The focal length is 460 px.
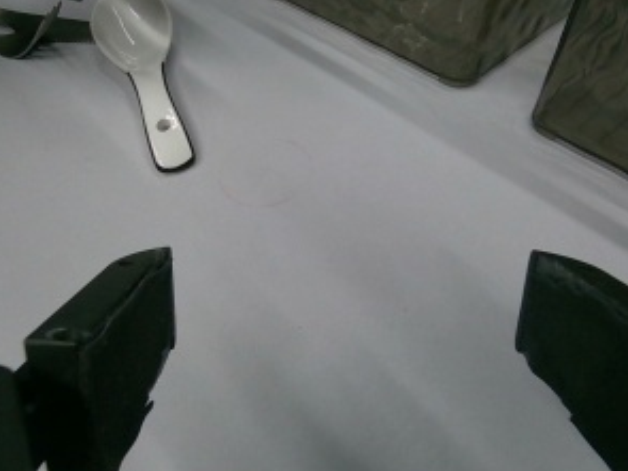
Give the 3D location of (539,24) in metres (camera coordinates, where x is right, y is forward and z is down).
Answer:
(0.109, 0.227, -0.102)

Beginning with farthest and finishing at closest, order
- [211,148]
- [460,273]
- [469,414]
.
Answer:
[211,148], [460,273], [469,414]

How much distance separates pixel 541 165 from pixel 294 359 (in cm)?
12.2

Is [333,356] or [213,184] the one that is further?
[213,184]

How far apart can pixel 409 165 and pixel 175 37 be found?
16.4 cm

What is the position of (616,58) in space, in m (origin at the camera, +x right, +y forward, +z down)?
(0.101, 0.158, -0.059)

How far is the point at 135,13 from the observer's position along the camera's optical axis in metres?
0.254

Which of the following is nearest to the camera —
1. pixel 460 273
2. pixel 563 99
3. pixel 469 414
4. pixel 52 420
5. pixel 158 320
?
pixel 52 420

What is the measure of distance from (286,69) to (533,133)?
120 mm

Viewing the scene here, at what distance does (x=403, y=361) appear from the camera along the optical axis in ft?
0.459

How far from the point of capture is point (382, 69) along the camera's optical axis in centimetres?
22.9

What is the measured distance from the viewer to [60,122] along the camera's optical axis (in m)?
0.225

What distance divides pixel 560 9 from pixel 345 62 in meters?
0.110

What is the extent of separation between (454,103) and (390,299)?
0.105 metres

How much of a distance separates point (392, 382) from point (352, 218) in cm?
6.3

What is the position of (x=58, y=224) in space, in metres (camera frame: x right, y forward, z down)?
(-0.104, 0.184, -0.004)

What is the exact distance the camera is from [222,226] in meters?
0.177

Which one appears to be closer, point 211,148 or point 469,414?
point 469,414

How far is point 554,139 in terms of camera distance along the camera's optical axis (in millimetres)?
193

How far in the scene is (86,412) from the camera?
6.3 centimetres

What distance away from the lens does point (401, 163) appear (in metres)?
0.190

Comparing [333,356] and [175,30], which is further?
[175,30]

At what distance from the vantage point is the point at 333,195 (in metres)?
0.182
